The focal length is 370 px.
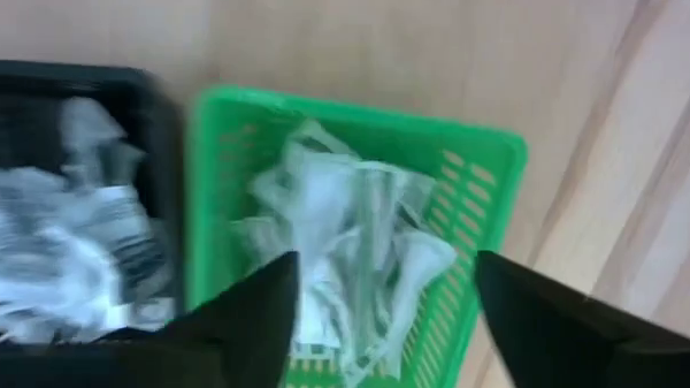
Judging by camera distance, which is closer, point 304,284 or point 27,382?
point 27,382

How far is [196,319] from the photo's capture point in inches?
2.60

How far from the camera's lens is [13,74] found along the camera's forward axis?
0.375ft

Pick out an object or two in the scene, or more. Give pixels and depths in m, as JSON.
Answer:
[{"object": "green basket", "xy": [481, 218], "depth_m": 0.143}]

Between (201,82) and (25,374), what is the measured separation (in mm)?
147

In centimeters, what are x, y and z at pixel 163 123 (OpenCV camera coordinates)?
(-5.9, -2.3, 12.1)

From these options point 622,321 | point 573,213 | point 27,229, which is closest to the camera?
point 622,321

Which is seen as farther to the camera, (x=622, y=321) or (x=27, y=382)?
(x=622, y=321)

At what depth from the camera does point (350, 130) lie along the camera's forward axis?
170 millimetres

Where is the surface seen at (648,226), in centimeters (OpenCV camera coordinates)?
(16.4, 1.7, 19.6)

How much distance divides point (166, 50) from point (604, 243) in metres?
0.238

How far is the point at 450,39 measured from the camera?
0.162m

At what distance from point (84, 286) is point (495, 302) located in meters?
0.157

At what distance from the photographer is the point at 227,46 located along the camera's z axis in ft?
0.522

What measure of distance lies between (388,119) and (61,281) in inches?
5.61

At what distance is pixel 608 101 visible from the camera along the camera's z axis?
174 millimetres

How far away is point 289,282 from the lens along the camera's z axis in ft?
0.298

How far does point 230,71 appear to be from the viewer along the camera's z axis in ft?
0.534
